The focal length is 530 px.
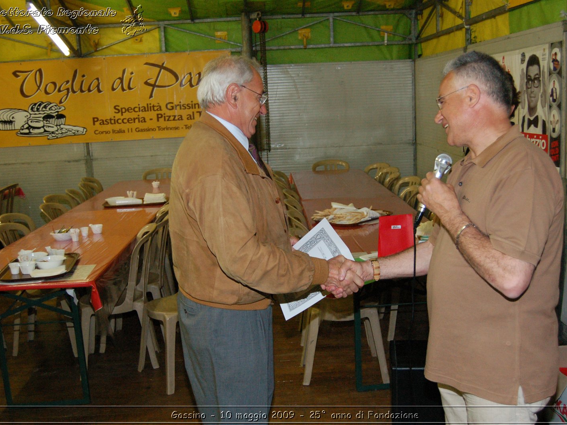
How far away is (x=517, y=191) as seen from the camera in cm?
155

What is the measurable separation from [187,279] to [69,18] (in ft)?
23.1

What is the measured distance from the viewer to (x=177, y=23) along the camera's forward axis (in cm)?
816

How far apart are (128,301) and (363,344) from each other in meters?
1.90

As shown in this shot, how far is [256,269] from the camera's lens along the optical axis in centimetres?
189

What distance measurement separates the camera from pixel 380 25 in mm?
8295

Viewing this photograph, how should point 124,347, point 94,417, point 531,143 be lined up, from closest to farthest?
point 531,143 < point 94,417 < point 124,347

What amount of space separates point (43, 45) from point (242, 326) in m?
7.75

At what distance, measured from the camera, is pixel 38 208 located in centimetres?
881

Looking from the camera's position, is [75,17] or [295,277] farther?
[75,17]

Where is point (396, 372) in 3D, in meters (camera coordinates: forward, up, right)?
(2.58, -0.78, 0.56)

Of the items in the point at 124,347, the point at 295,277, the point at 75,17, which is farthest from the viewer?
the point at 75,17

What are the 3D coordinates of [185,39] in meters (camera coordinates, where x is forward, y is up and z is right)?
(8.25, 2.69, -1.52)

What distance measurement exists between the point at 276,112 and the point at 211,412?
263 inches

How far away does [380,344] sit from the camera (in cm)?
369

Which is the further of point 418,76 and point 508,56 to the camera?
point 418,76

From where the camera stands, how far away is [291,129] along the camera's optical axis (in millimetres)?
8499

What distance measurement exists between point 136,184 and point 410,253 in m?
5.54

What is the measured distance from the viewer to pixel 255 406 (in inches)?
83.6

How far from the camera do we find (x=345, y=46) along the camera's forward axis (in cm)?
833

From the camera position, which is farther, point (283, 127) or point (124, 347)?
point (283, 127)

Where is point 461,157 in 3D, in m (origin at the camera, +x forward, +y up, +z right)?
(6.34, 0.67, 2.16)

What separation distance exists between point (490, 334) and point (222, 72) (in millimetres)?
1352
